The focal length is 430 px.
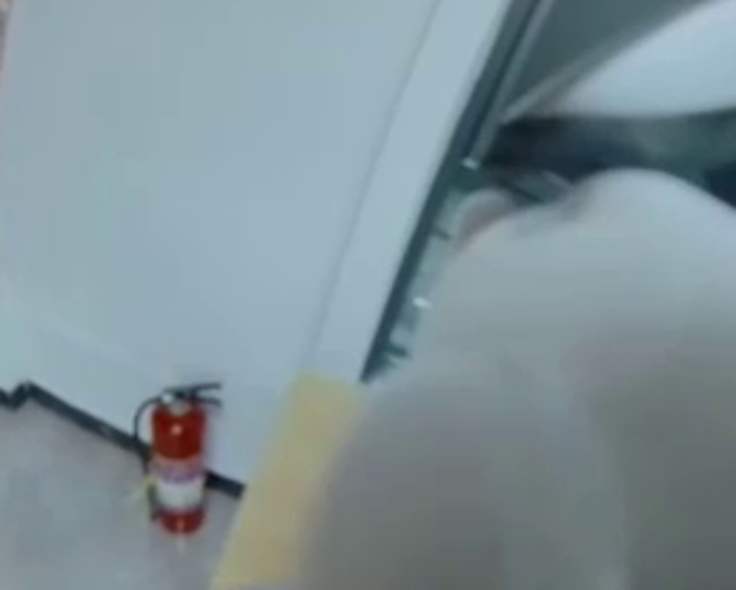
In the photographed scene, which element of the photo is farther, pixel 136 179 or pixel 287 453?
pixel 136 179

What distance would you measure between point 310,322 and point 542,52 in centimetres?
84.4

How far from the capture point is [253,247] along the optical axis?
3.101 feet

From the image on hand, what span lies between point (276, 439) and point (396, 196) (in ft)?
1.629

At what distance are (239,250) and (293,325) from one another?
0.199 metres

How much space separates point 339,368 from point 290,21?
71.7cm

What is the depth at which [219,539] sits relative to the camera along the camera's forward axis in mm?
1147

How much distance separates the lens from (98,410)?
127.1 cm

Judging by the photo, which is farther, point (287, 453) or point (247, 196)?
point (247, 196)

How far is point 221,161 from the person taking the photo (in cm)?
89.6

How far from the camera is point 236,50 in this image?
2.657 ft

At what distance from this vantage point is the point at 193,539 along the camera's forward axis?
3.687ft

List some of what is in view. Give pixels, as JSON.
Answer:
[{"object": "white figurine", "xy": [568, 474]}]

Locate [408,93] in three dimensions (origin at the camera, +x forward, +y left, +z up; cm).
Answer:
(75.8, -6.0, 36.5)

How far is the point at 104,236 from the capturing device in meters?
1.031

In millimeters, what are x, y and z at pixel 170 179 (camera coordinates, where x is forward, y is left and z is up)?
(937, 429, 250)

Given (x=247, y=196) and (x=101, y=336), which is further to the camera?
(x=101, y=336)

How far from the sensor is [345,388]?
680 mm
